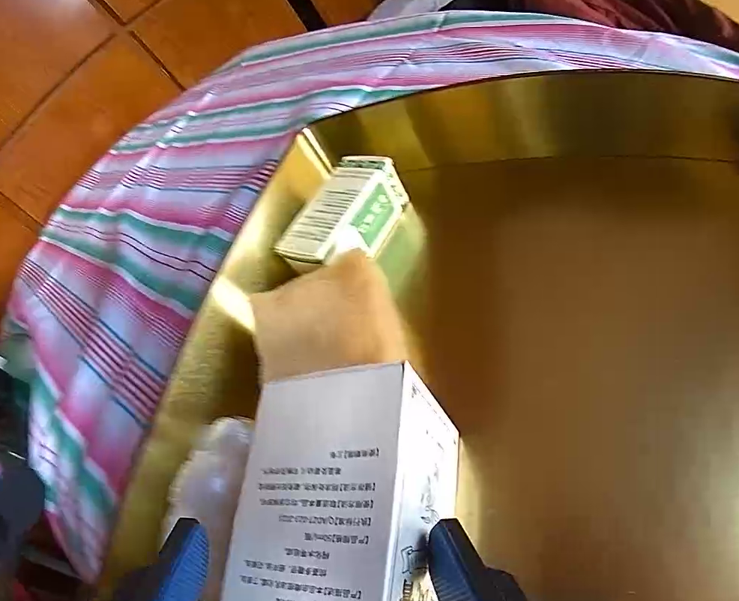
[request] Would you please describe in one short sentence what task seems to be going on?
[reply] The gripper seems to be picking up or placing a box in a gold-coloured container.
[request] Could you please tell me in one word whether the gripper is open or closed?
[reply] Open
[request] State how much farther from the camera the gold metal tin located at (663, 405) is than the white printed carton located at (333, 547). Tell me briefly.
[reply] 42 millimetres behind.
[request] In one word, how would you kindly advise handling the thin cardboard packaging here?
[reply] Gently
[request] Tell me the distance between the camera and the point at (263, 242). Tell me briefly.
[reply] Approximately 226 millimetres.
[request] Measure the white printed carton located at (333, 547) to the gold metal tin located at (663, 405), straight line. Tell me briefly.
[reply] Somewhere around 126 millimetres.
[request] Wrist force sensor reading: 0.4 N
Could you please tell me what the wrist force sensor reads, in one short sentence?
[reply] The wrist force sensor reads 0.4 N.
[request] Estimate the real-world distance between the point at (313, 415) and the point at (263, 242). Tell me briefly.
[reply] Looks like 124 millimetres.
